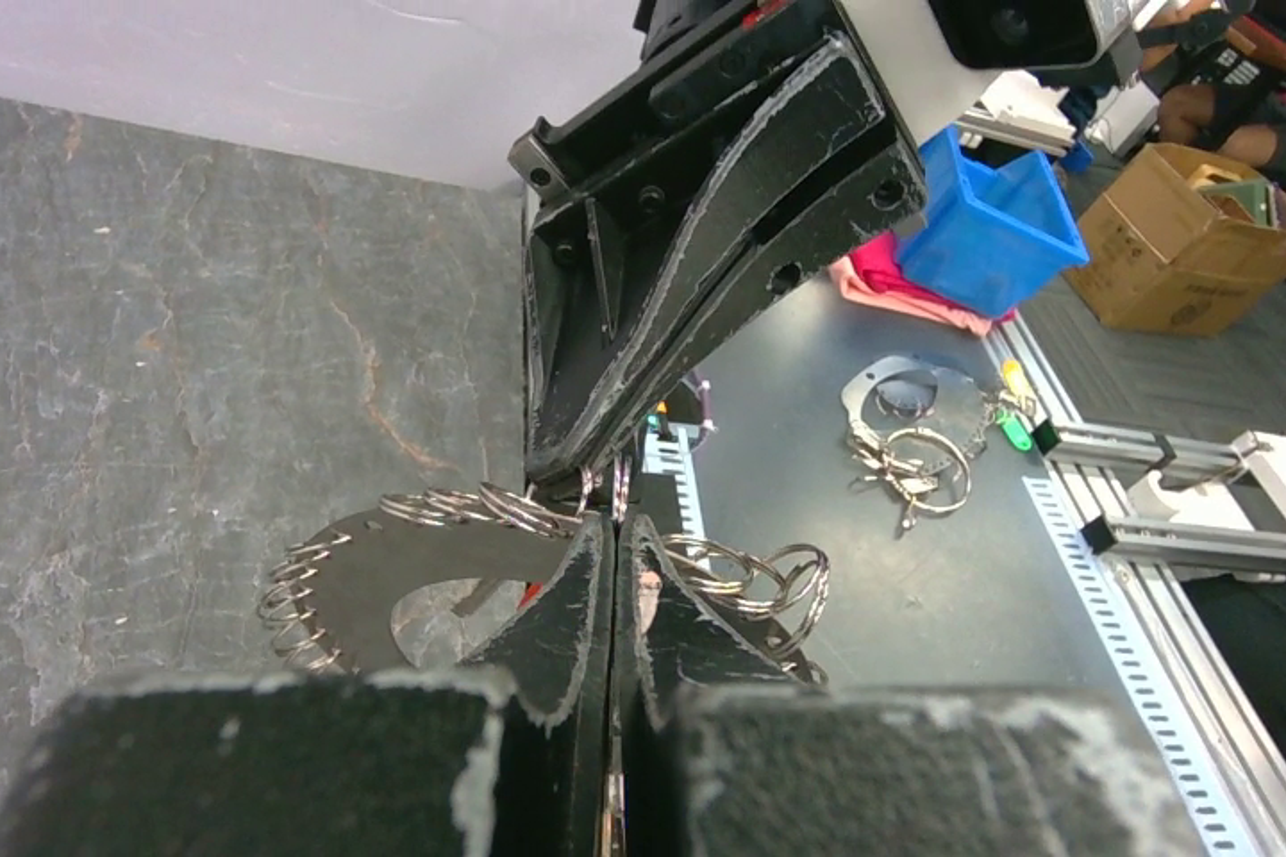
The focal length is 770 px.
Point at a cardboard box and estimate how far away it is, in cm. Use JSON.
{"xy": [1185, 266], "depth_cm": 250.8}
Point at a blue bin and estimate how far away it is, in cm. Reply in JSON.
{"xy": [1001, 240], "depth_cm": 77.0}
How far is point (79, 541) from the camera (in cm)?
43.6
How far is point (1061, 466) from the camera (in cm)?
75.0
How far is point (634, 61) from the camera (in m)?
0.72
